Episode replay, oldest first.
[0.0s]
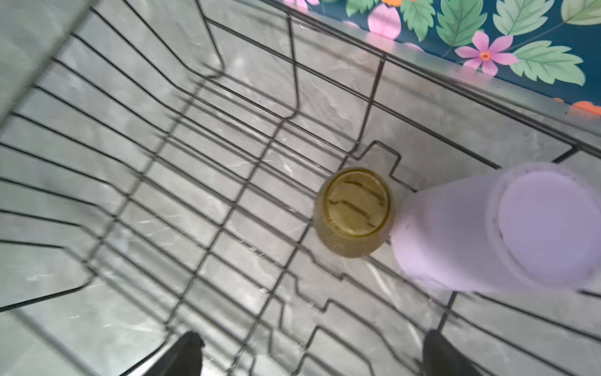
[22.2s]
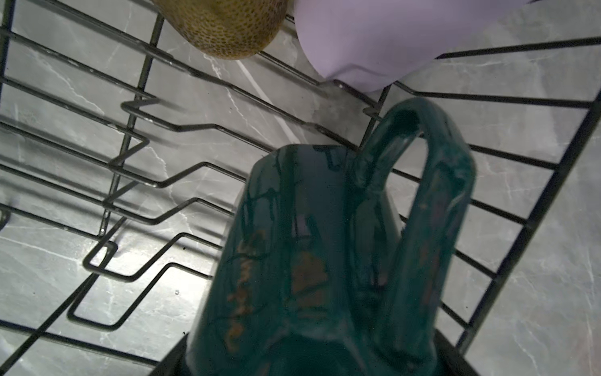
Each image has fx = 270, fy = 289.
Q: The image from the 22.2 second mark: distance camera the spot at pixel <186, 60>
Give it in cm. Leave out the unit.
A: 19.0
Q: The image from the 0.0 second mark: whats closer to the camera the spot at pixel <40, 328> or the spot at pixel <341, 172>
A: spot at pixel <341, 172>
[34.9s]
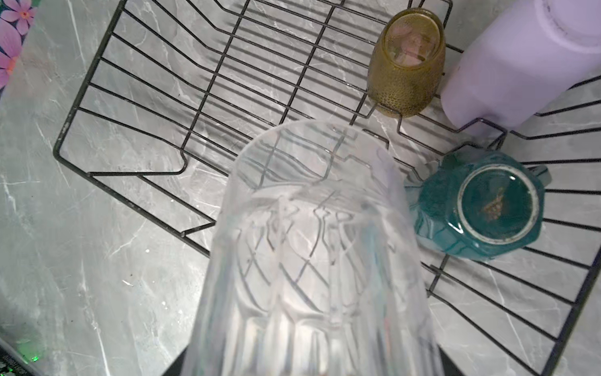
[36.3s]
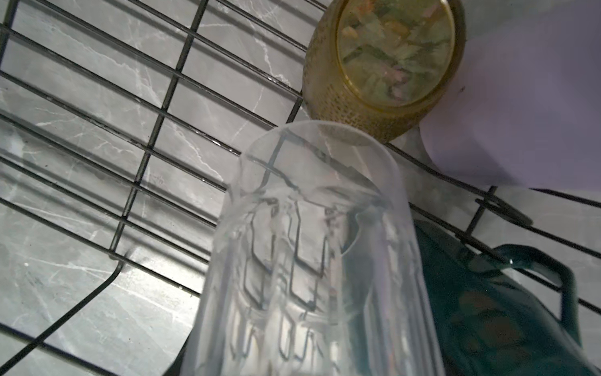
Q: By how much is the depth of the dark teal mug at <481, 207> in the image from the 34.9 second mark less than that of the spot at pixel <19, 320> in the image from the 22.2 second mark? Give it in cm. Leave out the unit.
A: 6.4
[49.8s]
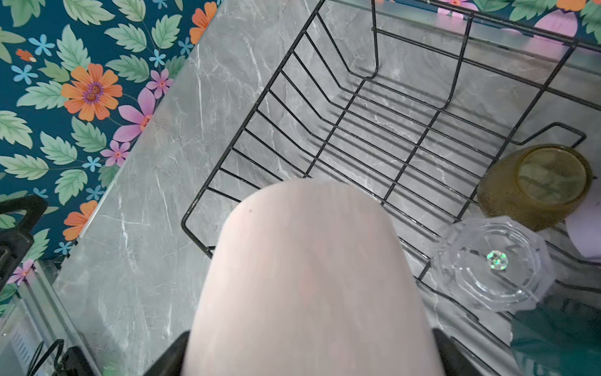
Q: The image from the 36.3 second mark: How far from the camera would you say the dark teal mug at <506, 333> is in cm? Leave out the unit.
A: 9.1
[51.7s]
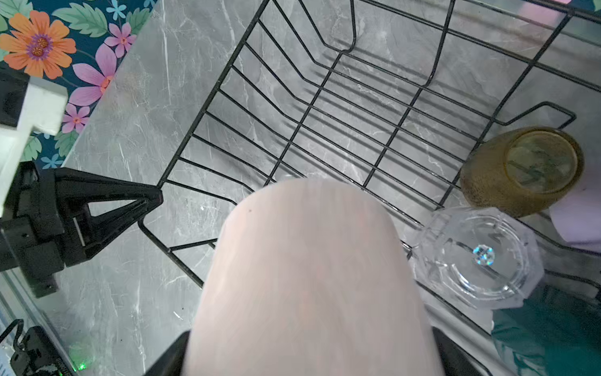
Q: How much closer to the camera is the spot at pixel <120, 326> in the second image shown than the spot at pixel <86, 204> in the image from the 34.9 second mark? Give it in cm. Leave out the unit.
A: 17.5
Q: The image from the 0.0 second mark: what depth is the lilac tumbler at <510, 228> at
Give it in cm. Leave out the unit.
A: 12.7
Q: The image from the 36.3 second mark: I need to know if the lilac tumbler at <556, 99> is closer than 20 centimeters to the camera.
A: Yes
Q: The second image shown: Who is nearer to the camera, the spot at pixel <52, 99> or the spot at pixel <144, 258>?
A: spot at pixel <52, 99>
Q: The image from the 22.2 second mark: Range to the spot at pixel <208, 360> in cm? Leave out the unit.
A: 6.7
